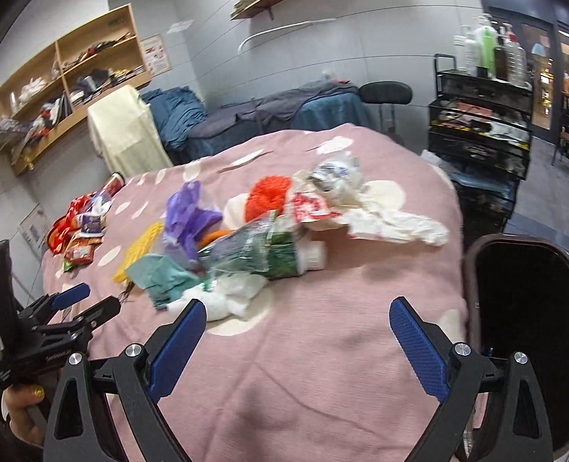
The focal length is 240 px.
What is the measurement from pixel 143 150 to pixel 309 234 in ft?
5.415

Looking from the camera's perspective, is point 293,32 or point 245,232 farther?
point 293,32

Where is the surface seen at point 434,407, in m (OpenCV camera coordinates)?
(0.094, 0.113, 0.096)

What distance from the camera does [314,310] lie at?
17.0 centimetres

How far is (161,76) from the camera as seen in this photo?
218.3cm

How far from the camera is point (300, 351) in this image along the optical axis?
14.2 cm

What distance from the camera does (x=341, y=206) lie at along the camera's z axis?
0.219m

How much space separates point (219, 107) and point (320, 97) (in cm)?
197.8

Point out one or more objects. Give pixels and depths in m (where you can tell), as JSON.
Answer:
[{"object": "crumpled white bag", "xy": [394, 222], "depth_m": 0.191}, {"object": "dark trash bin", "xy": [525, 295]}, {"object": "black wire cart", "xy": [482, 122]}]

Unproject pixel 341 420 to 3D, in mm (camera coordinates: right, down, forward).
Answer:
(30, 106, 98)

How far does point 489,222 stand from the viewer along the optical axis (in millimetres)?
654

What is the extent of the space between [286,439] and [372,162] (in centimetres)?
32.4

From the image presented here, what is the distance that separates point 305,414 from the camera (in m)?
0.105

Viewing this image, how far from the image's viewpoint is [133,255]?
249 millimetres

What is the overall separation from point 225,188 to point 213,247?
0.669ft

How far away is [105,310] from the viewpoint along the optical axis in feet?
0.520

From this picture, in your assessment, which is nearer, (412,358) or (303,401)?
(412,358)

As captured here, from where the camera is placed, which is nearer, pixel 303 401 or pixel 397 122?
pixel 303 401
